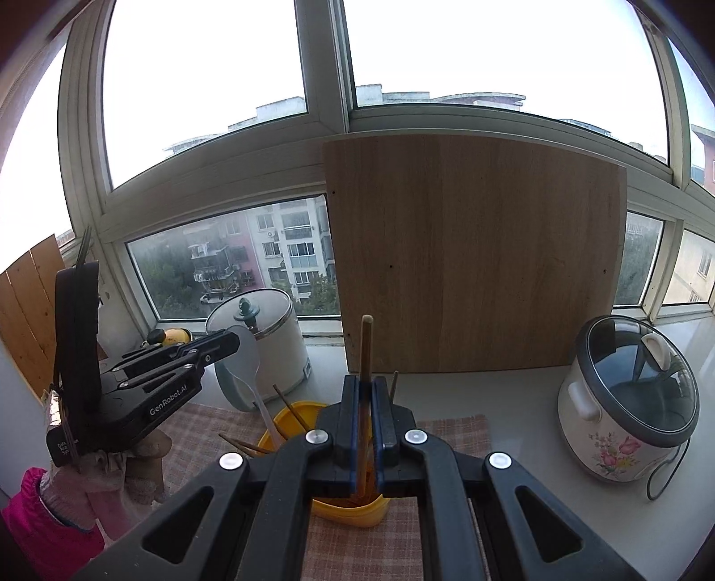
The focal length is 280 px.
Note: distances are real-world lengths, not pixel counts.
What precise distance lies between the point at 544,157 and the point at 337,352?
0.546m

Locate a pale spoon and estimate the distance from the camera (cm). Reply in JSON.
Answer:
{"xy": [244, 357], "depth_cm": 22.9}

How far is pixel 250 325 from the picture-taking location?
43.0 cm

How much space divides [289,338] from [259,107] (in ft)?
1.409

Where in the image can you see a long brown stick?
(366,344)

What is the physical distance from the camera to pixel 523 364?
46.7 cm

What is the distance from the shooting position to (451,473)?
62 millimetres

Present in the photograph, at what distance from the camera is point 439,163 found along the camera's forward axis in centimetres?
35.0

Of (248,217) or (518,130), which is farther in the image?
(248,217)

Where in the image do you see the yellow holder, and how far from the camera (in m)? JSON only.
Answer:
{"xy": [308, 406], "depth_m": 0.301}

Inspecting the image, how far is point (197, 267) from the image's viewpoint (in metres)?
0.619

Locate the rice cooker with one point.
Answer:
(626, 402)

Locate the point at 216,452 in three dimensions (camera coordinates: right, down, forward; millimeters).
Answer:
(-246, 245, 381)

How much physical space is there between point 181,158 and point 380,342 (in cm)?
54.2

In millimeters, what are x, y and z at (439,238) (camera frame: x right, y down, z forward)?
(122, -110, 398)

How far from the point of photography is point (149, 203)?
451 millimetres

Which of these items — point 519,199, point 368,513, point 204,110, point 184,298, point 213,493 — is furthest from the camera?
point 184,298

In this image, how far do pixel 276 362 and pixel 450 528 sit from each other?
0.435 metres

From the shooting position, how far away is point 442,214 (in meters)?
0.382

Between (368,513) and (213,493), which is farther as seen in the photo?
(368,513)

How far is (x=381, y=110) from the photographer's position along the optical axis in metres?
0.381
